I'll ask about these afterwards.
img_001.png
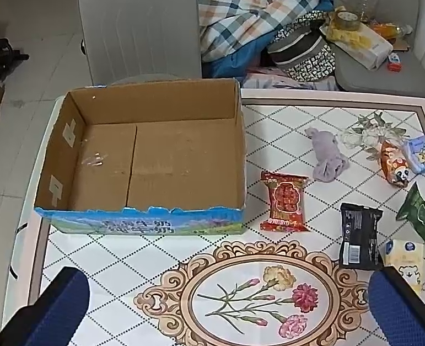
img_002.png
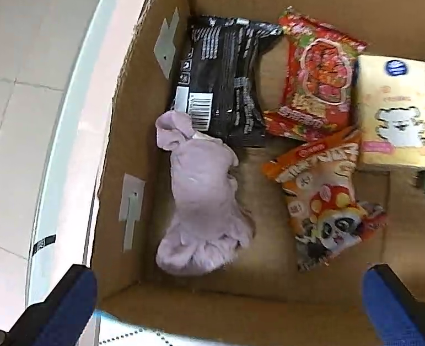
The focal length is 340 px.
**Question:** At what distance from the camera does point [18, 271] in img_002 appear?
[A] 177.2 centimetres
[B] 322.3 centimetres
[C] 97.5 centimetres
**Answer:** [C]

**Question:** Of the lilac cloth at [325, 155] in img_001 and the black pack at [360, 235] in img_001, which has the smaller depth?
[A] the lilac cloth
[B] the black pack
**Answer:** [B]

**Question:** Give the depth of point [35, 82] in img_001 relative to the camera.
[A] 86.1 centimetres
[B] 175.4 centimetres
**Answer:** [B]

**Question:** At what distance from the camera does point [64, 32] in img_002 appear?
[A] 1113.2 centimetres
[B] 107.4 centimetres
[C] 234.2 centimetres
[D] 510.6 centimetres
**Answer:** [B]

